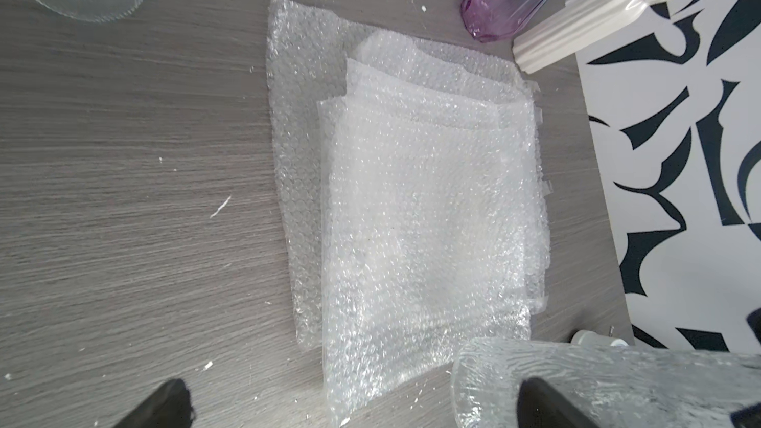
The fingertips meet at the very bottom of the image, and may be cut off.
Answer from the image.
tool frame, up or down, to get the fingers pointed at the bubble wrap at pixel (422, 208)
Down.
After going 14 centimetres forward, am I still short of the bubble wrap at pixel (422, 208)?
Yes.
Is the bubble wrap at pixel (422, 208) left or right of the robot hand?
Right.
